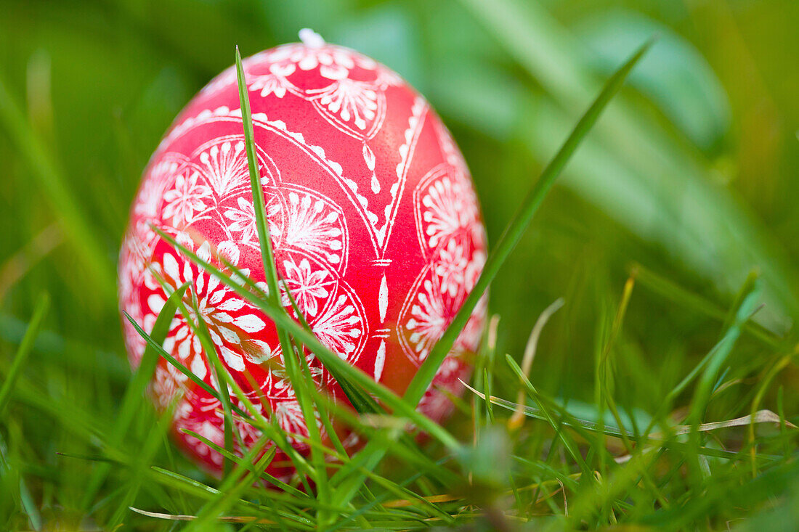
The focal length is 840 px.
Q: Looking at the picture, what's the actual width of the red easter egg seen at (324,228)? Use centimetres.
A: 4.7
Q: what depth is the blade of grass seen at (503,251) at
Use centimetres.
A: 9.5
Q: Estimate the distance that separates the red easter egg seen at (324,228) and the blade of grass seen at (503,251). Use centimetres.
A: 2.2
